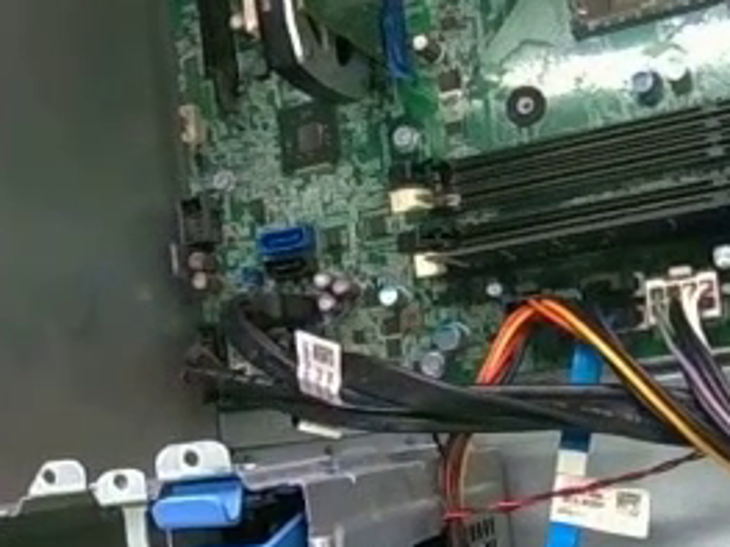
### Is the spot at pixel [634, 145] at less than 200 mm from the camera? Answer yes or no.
no

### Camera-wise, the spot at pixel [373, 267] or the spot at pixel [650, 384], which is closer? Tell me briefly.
The spot at pixel [650, 384] is the nearer one.

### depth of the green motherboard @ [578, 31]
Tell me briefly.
Close to 340 mm.

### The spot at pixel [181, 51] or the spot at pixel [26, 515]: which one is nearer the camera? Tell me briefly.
The spot at pixel [26, 515], I think.

